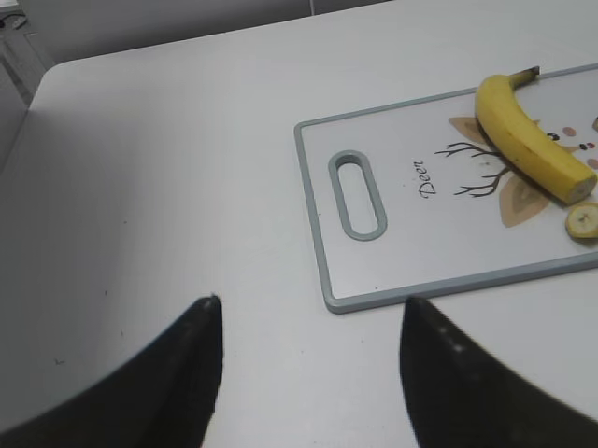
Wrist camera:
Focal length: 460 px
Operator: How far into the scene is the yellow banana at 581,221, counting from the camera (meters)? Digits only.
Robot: 0.357
